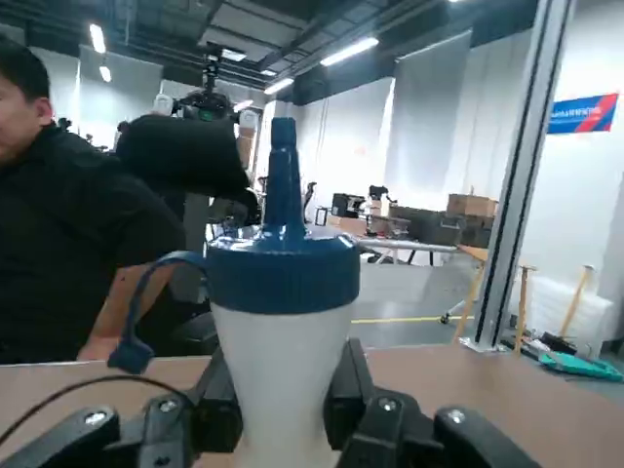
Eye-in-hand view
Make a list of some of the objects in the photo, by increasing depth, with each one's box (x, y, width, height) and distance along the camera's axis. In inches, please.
1. metal post: [463, 0, 113, 351], 23.3 in
2. black office chair: [116, 115, 143, 241], 40.8 in
3. cardboard box: [327, 214, 41, 23], 94.6 in
4. cardboard box: [447, 194, 51, 23], 113.9 in
5. blue red banner: [548, 94, 71, 40], 117.0 in
6. ceiling light: [321, 38, 58, 28], 180.5 in
7. ceiling light: [90, 24, 16, 30], 206.5 in
8. ceiling light: [99, 65, 13, 18], 211.3 in
9. ceiling light: [222, 49, 25, 12], 220.6 in
10. ceiling light: [264, 78, 30, 17], 226.8 in

